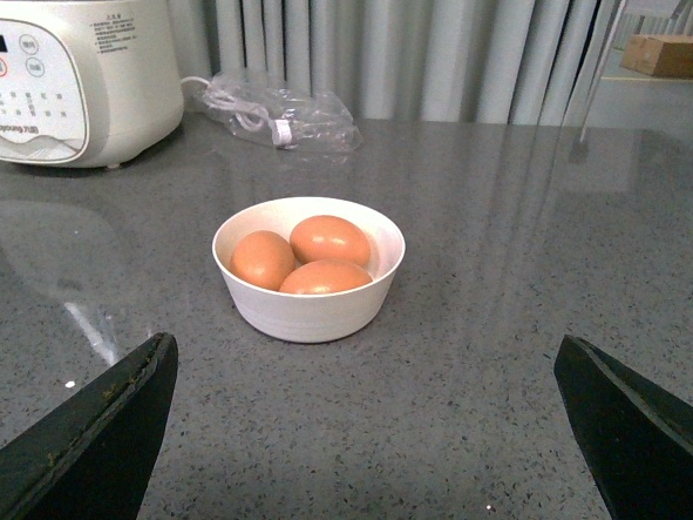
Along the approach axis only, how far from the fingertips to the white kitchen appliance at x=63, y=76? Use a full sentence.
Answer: In the pointing direction, the distance still to close between the jaws and the white kitchen appliance at x=63, y=76 is 36.4 centimetres.
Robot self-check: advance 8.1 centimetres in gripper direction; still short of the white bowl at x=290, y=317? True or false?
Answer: True
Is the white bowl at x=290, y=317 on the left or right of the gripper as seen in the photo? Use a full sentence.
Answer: To bring the tool in line with the white bowl at x=290, y=317, nudge it left.
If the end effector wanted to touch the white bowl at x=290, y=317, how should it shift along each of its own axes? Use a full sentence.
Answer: The fingertips will meet the white bowl at x=290, y=317 after a gripper-frame move of 2.5 centimetres left, 9.5 centimetres down and 12.7 centimetres forward.
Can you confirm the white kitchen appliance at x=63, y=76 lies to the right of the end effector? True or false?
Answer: False
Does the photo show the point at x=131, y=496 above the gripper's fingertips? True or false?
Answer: False.
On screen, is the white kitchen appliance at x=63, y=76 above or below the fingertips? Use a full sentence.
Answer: In the photo, the white kitchen appliance at x=63, y=76 is above the fingertips.
